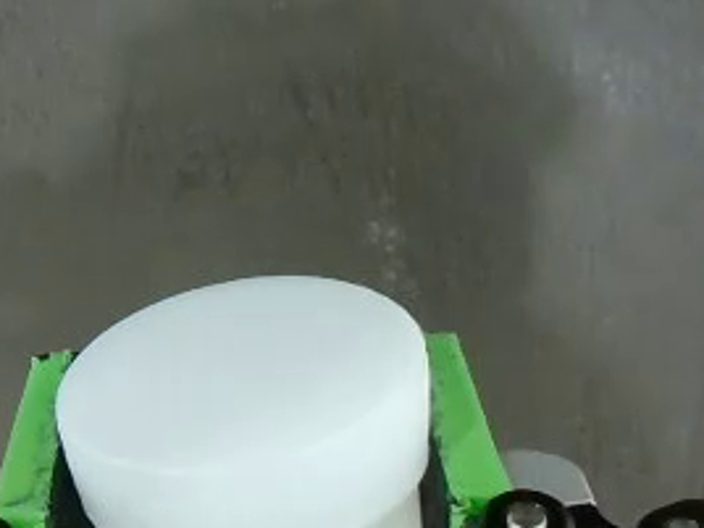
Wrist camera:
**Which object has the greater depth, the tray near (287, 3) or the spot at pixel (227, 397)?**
The tray near (287, 3)

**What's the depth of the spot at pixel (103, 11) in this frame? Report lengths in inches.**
8.8 inches

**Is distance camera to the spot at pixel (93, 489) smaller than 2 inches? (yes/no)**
No

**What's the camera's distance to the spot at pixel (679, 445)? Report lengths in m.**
0.265 metres

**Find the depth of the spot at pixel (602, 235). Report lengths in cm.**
24.4 centimetres

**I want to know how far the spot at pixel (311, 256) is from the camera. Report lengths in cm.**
24.4 centimetres

